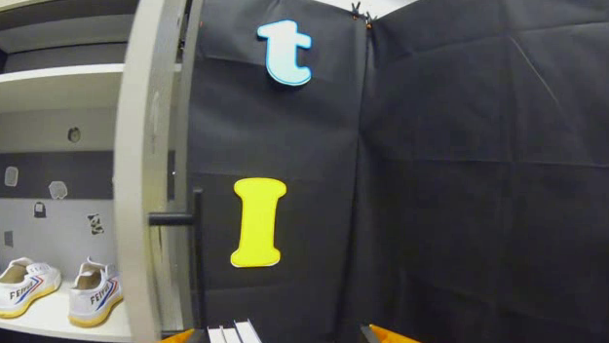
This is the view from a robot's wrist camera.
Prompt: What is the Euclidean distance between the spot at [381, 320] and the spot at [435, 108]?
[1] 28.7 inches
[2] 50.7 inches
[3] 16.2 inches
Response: 1

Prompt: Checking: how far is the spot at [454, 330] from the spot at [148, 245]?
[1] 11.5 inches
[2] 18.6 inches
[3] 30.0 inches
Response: 3

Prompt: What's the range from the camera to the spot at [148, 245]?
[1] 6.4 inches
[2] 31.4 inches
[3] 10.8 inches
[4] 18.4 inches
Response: 1

